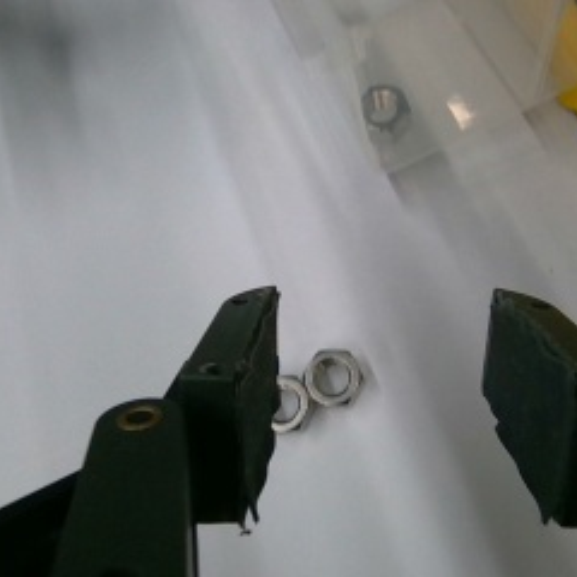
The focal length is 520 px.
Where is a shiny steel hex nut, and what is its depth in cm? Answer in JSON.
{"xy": [330, 359], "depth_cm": 20.3}
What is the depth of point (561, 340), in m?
0.080
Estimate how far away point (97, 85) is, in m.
0.276
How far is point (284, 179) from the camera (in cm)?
24.2
